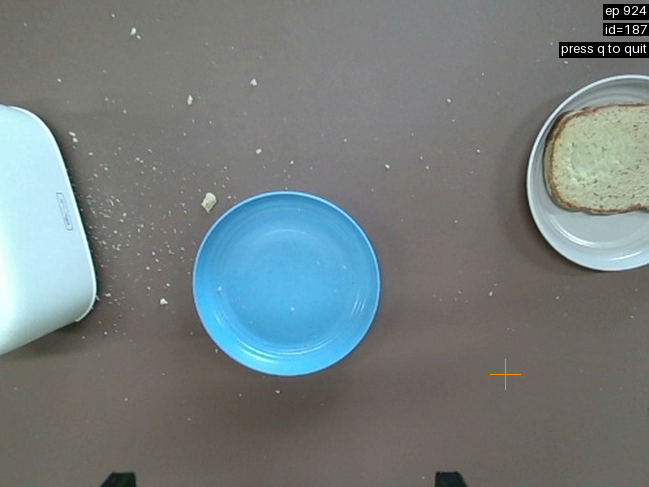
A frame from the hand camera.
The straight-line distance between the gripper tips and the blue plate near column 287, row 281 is 398 mm.
